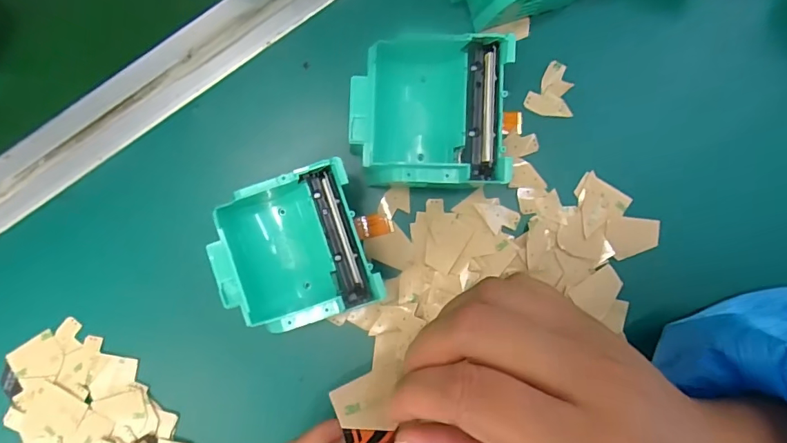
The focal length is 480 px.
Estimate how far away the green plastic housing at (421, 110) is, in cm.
24.9
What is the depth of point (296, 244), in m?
0.228
